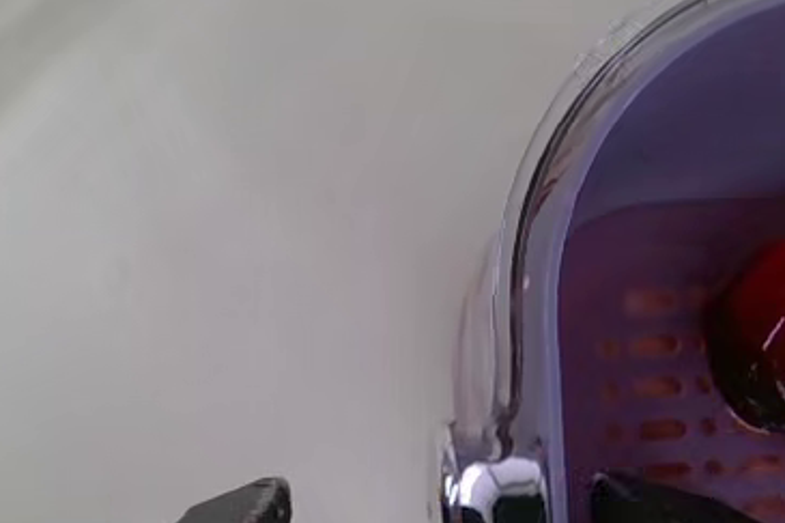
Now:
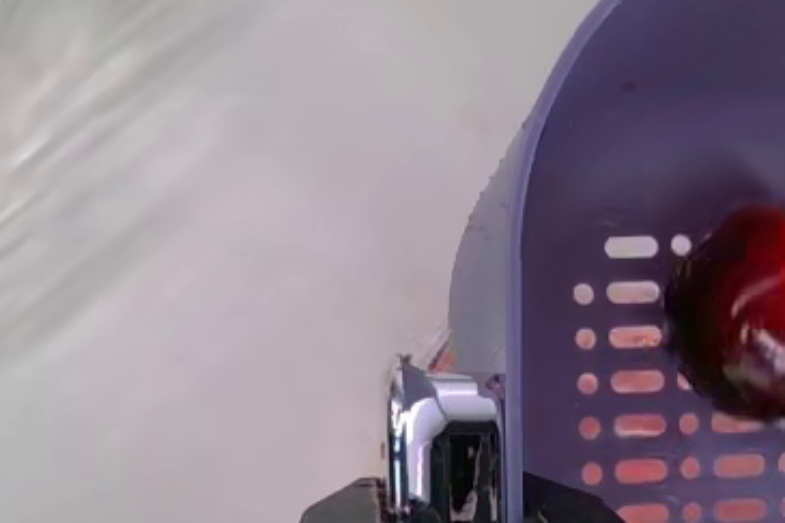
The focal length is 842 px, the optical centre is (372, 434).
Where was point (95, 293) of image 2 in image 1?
[10, 93]
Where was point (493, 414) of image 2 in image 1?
moved
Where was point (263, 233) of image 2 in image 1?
out of view
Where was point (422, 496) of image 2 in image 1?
moved
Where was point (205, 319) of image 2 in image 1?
[181, 130]
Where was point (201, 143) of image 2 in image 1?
out of view
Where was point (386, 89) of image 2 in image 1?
out of view
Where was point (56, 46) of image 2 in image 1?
out of view
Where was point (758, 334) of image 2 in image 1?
moved
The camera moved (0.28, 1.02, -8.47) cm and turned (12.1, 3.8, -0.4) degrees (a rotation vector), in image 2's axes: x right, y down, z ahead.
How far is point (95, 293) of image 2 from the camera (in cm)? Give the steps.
Same point in image 1: (10, 93)
Lens distortion: small
Without the rotation = (10, 93) rotated by (-12.1, -3.8, 0.4) degrees = (-32, 277)
Shift in x = -32 - 95 = -127 px
Pixels from centre = -32 - 372 = -404 px
Depth = (focal length · move right - pixels from centre · move ahead) / shift = (842 · 0.28 - (-404) · (-8.47)) / (-127) = (235.76 - 3421.88) / (-127) = -3186.12 / (-127) = 25.1 cm
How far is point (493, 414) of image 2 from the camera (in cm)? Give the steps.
Same point in image 1: it moved, so can't triangulate
Depth by eye ≈ 7.7 cm
